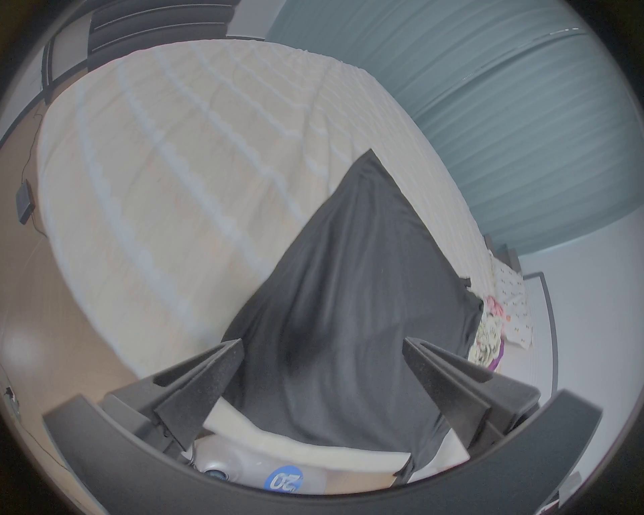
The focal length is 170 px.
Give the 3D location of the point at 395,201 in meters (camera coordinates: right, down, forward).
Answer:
(0.140, -0.105, 0.305)

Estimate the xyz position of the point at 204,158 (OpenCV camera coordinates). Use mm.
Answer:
(-122, -103, 146)

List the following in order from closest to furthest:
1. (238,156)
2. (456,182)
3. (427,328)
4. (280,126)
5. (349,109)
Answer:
(238,156), (280,126), (427,328), (349,109), (456,182)

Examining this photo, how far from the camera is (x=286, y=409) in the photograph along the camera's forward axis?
12.5cm

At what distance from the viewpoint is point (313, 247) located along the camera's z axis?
187mm

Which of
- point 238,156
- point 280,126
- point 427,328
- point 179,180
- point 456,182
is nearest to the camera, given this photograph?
point 179,180

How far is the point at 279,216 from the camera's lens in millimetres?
179

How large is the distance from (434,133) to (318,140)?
142.9 centimetres

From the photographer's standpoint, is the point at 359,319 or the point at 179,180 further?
the point at 359,319

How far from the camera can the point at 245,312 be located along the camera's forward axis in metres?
0.134

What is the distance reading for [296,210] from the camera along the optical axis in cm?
19.2

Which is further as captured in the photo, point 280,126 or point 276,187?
point 280,126

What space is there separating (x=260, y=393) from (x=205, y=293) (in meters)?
0.094

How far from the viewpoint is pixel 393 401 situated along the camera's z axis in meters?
0.192

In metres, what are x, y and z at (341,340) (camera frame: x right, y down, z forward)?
(0.021, 0.089, 0.175)

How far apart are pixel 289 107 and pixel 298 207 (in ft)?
0.668

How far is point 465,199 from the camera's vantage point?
122.3cm

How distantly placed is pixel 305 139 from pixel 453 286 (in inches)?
18.50

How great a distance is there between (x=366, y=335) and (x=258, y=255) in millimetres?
153

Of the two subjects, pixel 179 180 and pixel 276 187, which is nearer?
pixel 179 180

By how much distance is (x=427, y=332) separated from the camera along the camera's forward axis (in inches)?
10.74

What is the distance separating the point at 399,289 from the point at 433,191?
471 millimetres

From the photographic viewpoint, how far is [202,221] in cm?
13.5
